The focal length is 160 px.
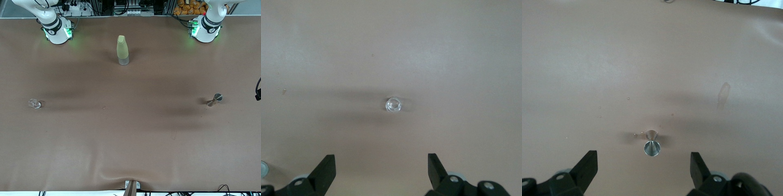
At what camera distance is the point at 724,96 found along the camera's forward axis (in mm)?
576

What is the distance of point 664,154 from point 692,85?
10.78 inches

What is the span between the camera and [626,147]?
1.903 ft

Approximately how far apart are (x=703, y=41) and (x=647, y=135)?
38.6 centimetres

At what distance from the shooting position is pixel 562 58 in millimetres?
536

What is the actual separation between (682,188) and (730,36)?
591 millimetres

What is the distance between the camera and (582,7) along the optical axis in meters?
0.521

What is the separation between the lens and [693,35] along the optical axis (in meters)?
0.548

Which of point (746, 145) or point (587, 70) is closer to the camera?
point (587, 70)

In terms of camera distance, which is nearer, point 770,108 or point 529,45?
point 529,45

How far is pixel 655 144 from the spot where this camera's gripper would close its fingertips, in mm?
318

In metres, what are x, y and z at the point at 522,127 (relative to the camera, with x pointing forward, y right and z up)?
(0.557, -0.464, -0.098)

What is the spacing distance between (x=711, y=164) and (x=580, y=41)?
65.2 cm

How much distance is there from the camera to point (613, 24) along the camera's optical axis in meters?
0.531

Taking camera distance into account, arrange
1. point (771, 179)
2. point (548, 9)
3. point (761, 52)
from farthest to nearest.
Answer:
point (771, 179), point (761, 52), point (548, 9)

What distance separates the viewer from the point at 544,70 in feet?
1.763

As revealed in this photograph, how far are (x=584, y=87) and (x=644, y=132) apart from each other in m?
0.264

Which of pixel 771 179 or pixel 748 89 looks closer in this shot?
pixel 748 89

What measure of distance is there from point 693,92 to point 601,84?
13.00 inches

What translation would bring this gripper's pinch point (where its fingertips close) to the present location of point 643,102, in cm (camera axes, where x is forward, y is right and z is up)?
(40.0, -2.7, 5.3)

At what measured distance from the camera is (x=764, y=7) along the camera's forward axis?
55.0 centimetres

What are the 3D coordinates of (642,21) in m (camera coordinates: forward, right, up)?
(0.535, -0.037, 0.264)

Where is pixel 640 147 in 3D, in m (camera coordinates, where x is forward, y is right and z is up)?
(0.582, -0.049, -0.178)

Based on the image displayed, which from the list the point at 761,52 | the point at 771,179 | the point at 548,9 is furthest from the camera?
the point at 771,179

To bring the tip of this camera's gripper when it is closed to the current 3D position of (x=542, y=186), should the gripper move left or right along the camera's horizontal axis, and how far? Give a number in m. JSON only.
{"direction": "left", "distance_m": 0.063}

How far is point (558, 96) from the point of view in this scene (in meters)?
0.550

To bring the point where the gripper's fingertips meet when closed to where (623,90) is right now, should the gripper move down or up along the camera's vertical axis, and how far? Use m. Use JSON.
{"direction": "up", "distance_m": 0.095}
